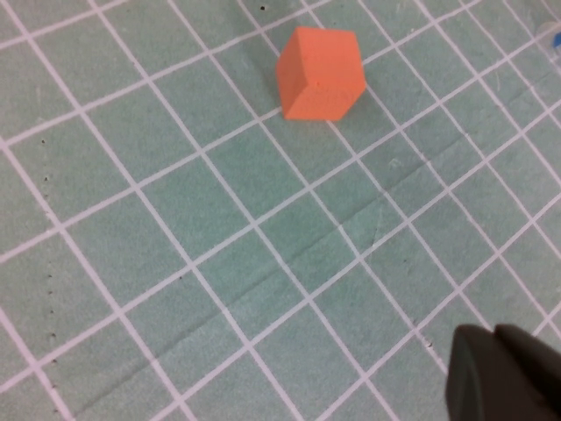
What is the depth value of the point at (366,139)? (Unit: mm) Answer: I'd say 327 mm.
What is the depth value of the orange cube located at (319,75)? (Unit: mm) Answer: I'd say 281 mm.
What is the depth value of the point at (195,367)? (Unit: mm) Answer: I'd say 250 mm.
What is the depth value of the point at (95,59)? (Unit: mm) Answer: I'd say 284 mm.
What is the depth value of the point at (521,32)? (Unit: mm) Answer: I'd say 411 mm.
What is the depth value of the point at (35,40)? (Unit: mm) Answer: I'd say 276 mm.
